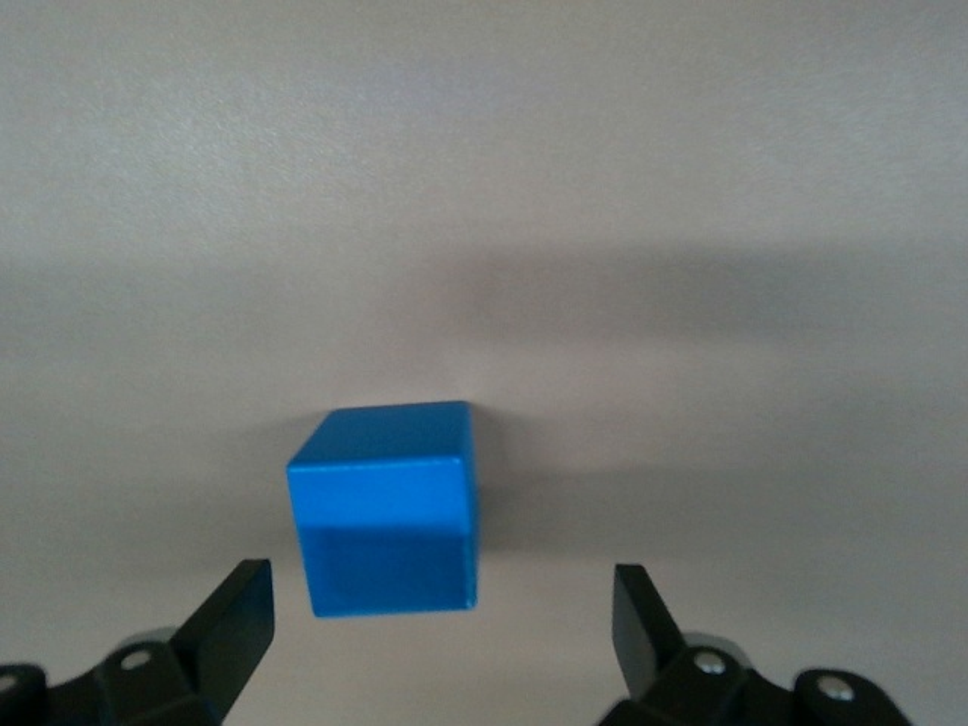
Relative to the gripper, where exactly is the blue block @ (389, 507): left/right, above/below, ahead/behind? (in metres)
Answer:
left by 0.016 meters, then up by 0.020 meters, then forward by 0.001 meters
